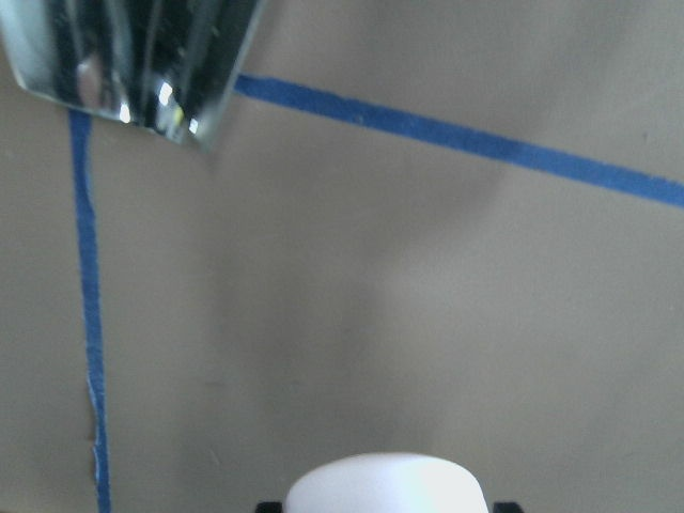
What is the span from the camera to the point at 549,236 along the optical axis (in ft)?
0.728

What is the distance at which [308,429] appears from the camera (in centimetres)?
29.9

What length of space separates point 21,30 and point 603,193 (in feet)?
0.816

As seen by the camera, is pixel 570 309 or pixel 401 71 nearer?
pixel 401 71

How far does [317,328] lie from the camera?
0.858ft

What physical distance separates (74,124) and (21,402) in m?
0.195

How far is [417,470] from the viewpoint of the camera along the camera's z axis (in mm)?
149

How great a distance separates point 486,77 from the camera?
19.1cm

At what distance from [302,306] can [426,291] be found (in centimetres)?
6.4

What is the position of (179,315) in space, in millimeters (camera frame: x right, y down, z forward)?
(-88, 33, 266)

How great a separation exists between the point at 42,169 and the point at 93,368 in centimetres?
12.3

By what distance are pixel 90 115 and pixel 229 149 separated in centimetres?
6.2

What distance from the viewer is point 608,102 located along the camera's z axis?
0.191 m

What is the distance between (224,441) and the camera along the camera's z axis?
0.311 m

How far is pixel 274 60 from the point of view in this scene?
0.194m

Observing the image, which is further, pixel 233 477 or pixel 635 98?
pixel 233 477

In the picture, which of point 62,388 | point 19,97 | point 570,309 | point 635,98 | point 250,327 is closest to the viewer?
point 635,98

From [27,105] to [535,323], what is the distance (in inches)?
10.07

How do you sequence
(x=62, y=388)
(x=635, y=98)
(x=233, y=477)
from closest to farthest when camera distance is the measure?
(x=635, y=98)
(x=62, y=388)
(x=233, y=477)

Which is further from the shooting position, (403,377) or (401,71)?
(403,377)

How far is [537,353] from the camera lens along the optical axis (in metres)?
0.255

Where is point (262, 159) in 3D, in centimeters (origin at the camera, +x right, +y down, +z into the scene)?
(-3.5, -4.2, 21.7)

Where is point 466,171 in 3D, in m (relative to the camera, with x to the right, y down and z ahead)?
(0.053, -0.036, 0.211)
